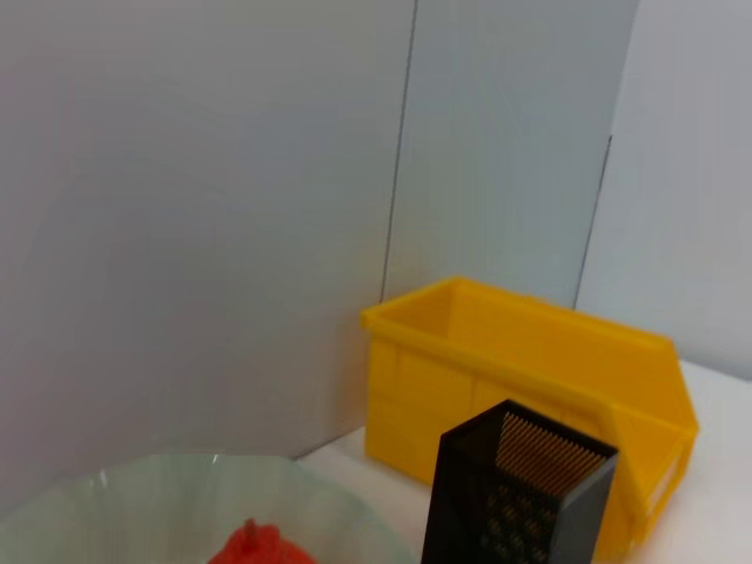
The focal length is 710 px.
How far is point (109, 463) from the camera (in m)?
0.410
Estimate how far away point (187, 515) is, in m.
0.419
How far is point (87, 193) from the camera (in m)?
0.352
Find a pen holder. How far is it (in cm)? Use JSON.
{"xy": [518, 492], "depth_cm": 35.3}
